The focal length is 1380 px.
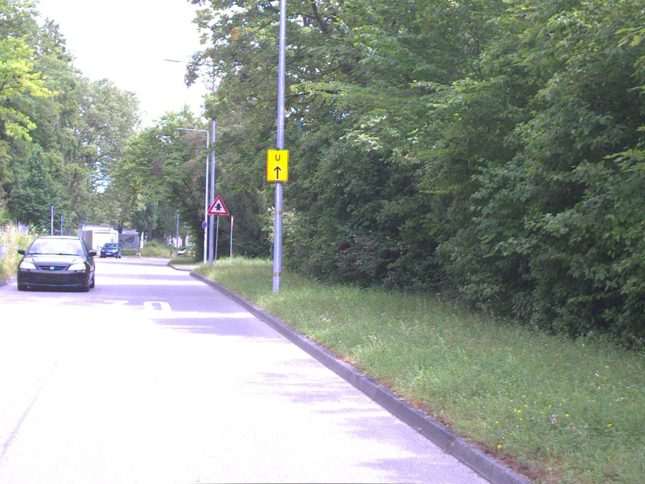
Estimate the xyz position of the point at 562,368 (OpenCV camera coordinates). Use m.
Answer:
(2.07, 1.08, 11.99)

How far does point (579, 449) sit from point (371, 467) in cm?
156

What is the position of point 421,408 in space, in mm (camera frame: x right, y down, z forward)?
(783, 1302, 10891)

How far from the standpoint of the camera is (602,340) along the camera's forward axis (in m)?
15.2

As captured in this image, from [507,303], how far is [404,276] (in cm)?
760

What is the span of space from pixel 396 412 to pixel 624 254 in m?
3.97

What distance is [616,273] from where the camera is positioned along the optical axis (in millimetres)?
14409

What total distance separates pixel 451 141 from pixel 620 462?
1243 cm

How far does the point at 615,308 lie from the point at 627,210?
158 inches

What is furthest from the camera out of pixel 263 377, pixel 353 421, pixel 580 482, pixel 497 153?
pixel 497 153

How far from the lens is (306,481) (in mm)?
8346

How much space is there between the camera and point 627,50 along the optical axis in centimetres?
1362

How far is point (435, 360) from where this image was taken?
12301 mm

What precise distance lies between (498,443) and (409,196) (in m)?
17.8

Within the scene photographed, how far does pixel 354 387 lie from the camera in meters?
13.4

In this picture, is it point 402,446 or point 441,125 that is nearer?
point 402,446

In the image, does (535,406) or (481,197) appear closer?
(535,406)

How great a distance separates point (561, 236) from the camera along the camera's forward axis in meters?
16.3

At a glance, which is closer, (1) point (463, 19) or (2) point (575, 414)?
(2) point (575, 414)

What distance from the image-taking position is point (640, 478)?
7.15m

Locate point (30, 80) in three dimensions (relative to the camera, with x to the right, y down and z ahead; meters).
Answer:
(-14.30, -7.86, 67.37)

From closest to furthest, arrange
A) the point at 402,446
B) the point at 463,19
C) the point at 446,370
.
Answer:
1. the point at 402,446
2. the point at 446,370
3. the point at 463,19

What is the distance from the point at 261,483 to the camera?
26.9 feet
